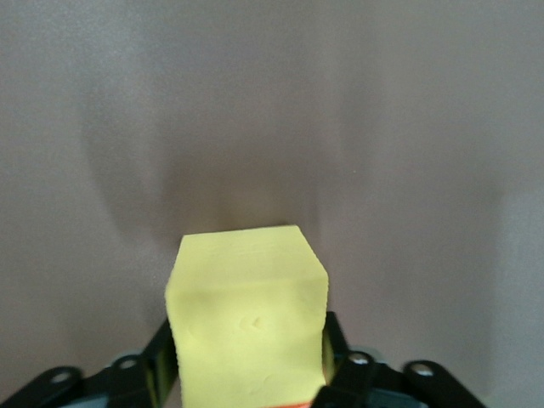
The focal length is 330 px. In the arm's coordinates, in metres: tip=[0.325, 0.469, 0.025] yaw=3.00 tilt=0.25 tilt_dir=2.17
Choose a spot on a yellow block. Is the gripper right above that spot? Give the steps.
Yellow block: pixel (246, 291)
Where the gripper would land: (252, 325)
Offset right in the picture ≈ -0.005 m
Offset up in the picture ≈ 0.040 m
Picture right, in the arm's axes = (cos(yaw), sin(yaw)) = (cos(3.00), sin(3.00)) = (-0.990, 0.141)
Picture up, in the arm's axes = (-sin(yaw), cos(yaw)) = (-0.141, -0.990)
Move = offset right × picture right + offset up × picture up = -0.005 × (-0.990, 0.141) + 0.040 × (-0.141, -0.990) = (-0.001, -0.040) m
New position = tip + move = (0.325, 0.469) + (-0.001, -0.040) = (0.324, 0.429) m
Distance to move = √((-0.001)² + (-0.040)²) = 0.040 m
Lined up (within 0.02 m)? 0.040 ≥ 0.02, so no
